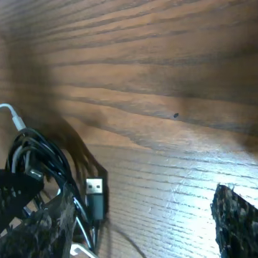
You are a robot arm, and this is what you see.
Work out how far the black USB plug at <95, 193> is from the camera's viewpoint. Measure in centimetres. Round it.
18 cm
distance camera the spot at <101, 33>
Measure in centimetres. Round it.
16 cm
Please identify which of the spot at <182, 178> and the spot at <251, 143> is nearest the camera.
the spot at <251, 143>
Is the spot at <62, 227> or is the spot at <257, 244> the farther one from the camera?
the spot at <62, 227>
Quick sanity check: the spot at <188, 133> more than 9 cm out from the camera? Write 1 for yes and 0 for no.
1
